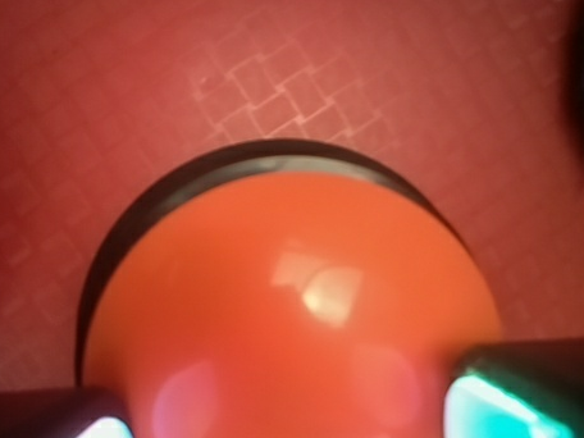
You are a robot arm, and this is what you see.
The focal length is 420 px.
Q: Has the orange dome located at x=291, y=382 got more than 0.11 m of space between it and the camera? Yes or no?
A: no
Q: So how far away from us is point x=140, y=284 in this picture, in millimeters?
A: 65 mm
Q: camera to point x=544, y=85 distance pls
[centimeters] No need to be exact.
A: 11 cm
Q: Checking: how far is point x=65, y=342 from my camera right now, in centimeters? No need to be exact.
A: 9 cm
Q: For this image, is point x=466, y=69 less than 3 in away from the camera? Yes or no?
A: no
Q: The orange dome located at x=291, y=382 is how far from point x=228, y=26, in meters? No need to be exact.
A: 0.08 m
